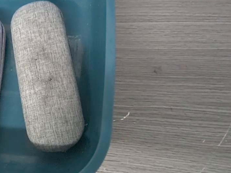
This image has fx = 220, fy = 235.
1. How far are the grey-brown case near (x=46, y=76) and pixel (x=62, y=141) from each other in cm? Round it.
6 cm.
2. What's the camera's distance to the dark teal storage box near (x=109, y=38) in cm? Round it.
19 cm.
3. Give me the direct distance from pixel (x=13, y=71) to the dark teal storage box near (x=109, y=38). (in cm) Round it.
12 cm.
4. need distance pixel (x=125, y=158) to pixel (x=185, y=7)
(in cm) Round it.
18 cm.
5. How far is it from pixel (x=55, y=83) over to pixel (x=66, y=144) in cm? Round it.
5 cm.
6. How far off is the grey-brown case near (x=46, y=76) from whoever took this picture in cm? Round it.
20 cm.
